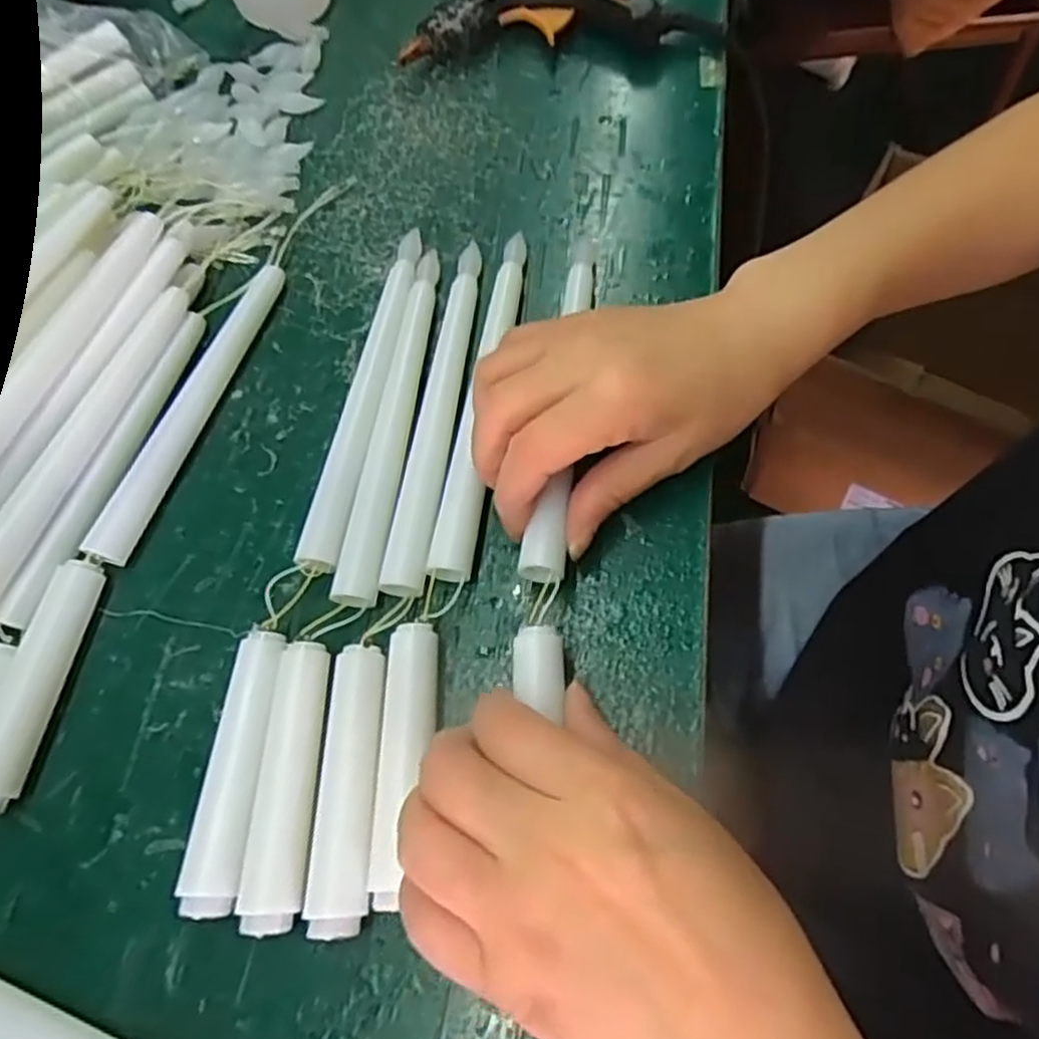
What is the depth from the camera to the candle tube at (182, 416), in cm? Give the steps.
Edges: (279, 265), (98, 562)
Real span across the view ≈ 15.0 cm
Apparent span = √((279 - 98)² + (562 - 265)²) = 348 px
Focal length ≈ 740 px
Depth = focal length · real span / apparent span = 740 · 15.0 / 348 = 31.9 cm
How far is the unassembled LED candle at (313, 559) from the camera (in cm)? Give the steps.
Edges: (404, 237), (263, 934)
Real span across the view ≈ 27.8 cm
Apparent span = √((404 - 263)² + (934 - 237)²) = 711 px
Depth = focal length · real span / apparent span = 740 · 27.8 / 711 = 28.9 cm
